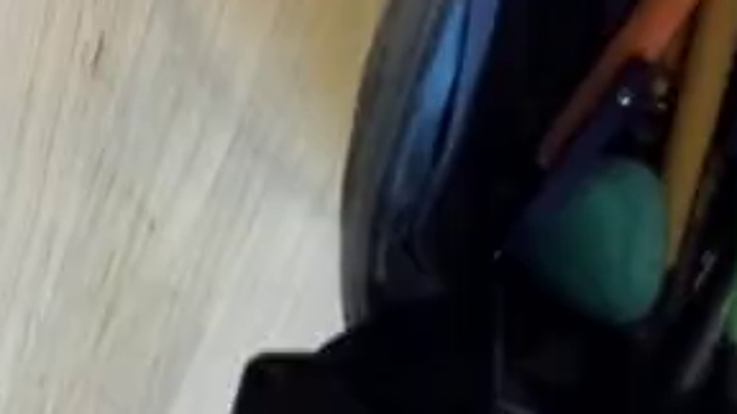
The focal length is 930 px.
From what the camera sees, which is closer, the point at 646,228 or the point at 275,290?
the point at 646,228

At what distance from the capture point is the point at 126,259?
11.56 inches

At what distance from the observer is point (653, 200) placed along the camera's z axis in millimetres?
206

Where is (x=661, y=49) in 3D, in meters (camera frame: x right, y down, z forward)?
(0.065, -0.035, 0.204)

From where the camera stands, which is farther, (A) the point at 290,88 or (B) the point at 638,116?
(A) the point at 290,88

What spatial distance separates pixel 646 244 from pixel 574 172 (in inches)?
0.94

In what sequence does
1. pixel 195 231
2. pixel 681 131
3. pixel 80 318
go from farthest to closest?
1. pixel 80 318
2. pixel 195 231
3. pixel 681 131

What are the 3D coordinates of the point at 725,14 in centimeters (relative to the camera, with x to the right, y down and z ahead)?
(7.7, -4.2, 19.5)

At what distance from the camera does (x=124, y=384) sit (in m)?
0.313

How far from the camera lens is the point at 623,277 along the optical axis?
0.710 feet

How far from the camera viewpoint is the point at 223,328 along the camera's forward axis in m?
0.296

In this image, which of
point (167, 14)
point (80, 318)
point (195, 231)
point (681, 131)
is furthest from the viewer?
point (80, 318)

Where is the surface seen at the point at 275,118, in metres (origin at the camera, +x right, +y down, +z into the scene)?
(-0.025, -0.024, 0.265)

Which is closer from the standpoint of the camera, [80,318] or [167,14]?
[167,14]

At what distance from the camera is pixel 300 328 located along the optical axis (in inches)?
11.42

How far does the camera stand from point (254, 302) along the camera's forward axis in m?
0.290

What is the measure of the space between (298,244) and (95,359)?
83mm

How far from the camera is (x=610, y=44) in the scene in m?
0.212

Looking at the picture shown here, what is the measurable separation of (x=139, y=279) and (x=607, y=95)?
0.157m

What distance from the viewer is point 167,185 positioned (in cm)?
28.0

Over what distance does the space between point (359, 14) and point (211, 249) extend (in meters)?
0.085

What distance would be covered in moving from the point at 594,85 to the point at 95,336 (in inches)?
7.11

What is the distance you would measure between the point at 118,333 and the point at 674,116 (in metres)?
0.187
